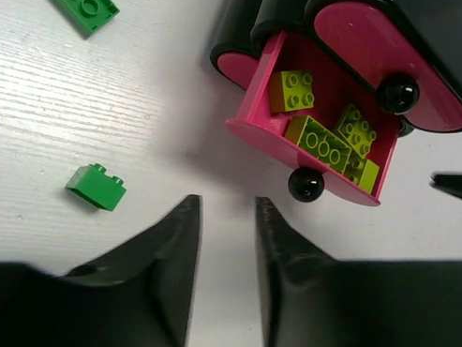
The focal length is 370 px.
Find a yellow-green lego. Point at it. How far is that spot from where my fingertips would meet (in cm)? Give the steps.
Where the fingertips would meet: at (227, 204), depth: about 14.9 cm
Yellow-green lego: at (290, 88), depth: about 29.4 cm
Ahead = object depth - fingertip depth = 29.4 - 14.9 = 14.5 cm
Right of the fingertips: about 4.5 cm
Down from the fingertips: about -7.6 cm
Distance = sqrt(ahead^2 + right^2 + down^2) = sqrt(14.5^2 + 4.5^2 + (-7.6)^2) = 17.0 cm
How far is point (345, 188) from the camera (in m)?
0.334
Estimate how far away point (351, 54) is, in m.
0.269
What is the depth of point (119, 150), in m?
0.301
